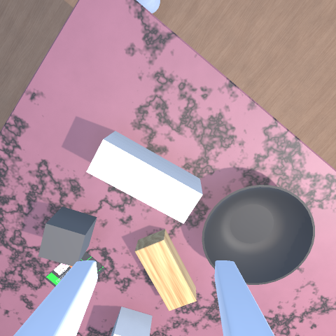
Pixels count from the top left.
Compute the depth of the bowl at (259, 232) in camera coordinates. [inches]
The bowl at (259, 232) is at a depth of 16.3 inches.
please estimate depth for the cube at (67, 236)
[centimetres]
In camera coordinates, the cube at (67, 236) has a depth of 37.7 centimetres.
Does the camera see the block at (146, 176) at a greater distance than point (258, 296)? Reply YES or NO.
NO.
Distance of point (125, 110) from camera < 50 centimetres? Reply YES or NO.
YES.
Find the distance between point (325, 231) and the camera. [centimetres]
In camera coordinates, point (325, 231) has a depth of 41.2 centimetres.
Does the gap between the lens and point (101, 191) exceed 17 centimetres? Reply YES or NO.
YES.
